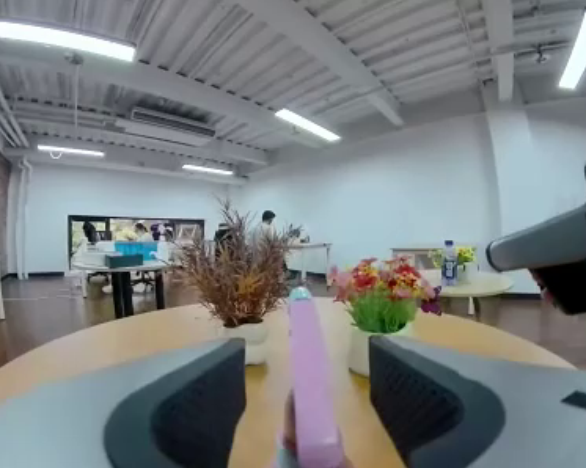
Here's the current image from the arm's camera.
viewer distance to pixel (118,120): 321 centimeters
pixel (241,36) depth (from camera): 220 centimeters
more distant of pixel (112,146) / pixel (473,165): Pixel (112,146)
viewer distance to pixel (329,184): 500 centimeters
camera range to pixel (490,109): 287 centimeters
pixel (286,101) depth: 372 centimeters
